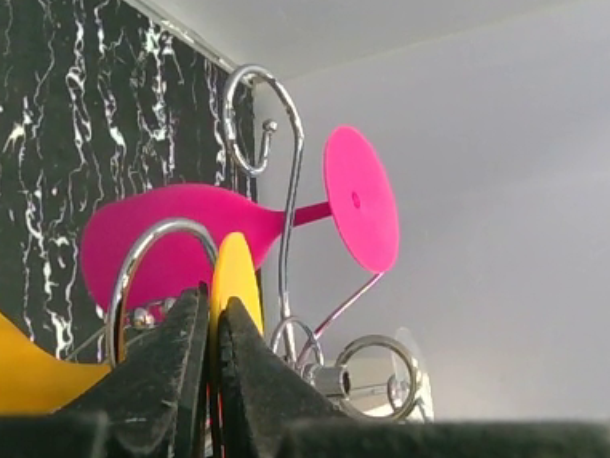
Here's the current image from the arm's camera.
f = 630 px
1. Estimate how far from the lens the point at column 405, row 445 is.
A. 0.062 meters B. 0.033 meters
B
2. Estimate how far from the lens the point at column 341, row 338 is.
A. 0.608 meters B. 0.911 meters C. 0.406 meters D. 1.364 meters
B
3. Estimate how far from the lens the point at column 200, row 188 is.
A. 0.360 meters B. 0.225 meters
A
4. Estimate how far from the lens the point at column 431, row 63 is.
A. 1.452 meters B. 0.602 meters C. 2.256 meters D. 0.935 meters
D
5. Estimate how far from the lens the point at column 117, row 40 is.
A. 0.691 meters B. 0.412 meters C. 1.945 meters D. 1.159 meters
A
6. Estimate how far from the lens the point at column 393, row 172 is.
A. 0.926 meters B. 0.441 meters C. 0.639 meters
A
